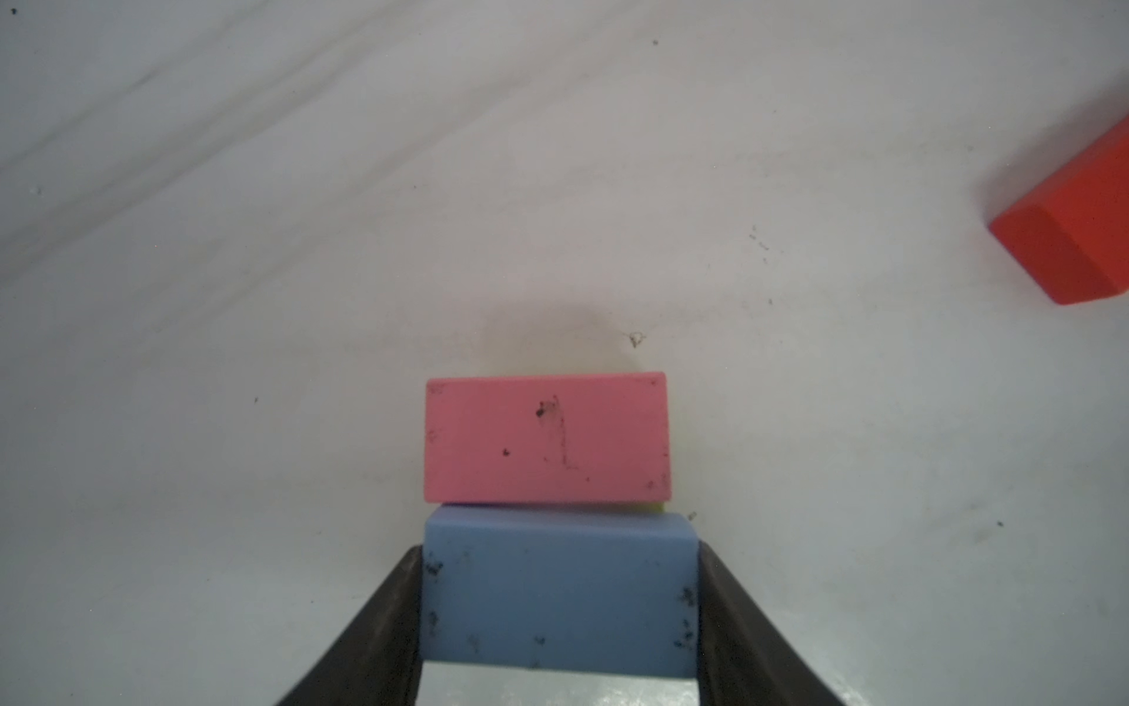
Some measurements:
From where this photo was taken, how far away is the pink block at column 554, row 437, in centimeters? The depth is 9.7 centimeters.
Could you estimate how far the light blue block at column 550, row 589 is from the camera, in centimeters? Somewhere near 8.6 centimeters.
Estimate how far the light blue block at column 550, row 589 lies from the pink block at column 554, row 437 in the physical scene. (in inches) That's roughly 1.2 inches.
